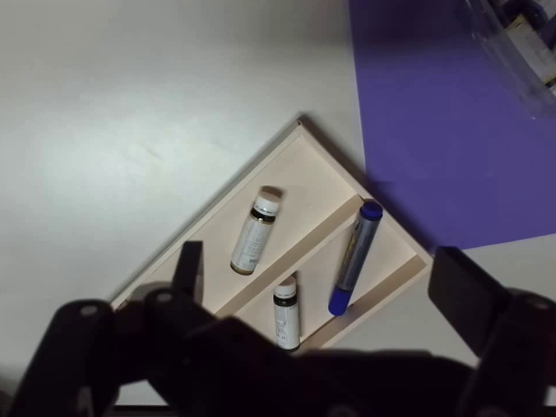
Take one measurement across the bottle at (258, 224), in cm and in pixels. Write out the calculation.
Physical span: about 8.1 cm
Edge pixels: (238, 273), (271, 193)
Apparent span = sqrt((271 - 238)^2 + (273 - 193)^2) = 87 px
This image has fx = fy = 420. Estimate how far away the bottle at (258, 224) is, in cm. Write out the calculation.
Depth = focal length * physical span / apparent span = 420 * 8.1 / 87 = 39.1 cm
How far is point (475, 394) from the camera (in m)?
0.07
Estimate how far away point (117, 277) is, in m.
0.42
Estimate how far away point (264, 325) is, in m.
0.44
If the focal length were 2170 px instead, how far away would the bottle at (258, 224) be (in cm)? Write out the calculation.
Depth = focal length * physical span / apparent span = 2170 * 8.1 / 87 = 202.0 cm
